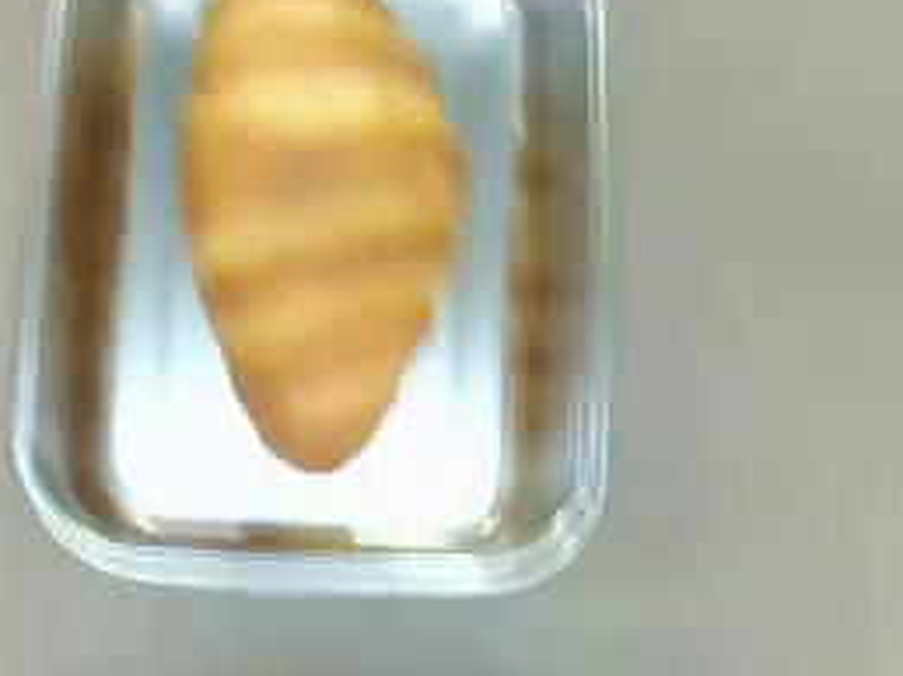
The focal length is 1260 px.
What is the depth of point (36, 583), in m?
0.317
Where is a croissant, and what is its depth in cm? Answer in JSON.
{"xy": [313, 236], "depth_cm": 27.9}
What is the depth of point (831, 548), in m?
0.326
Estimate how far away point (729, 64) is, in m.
0.332
